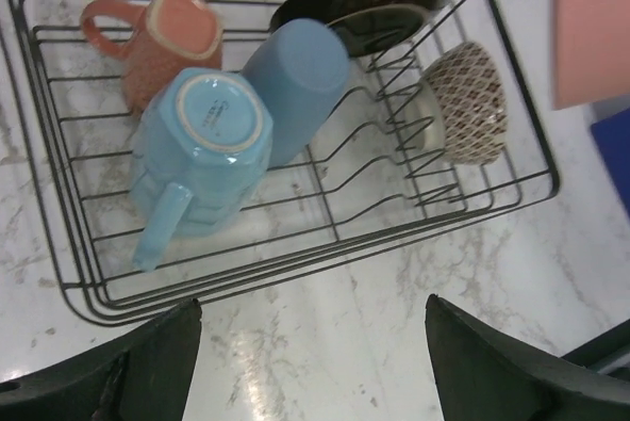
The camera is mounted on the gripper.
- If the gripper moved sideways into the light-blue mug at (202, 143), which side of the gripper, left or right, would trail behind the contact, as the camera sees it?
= right
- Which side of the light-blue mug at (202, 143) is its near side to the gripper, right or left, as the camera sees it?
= right
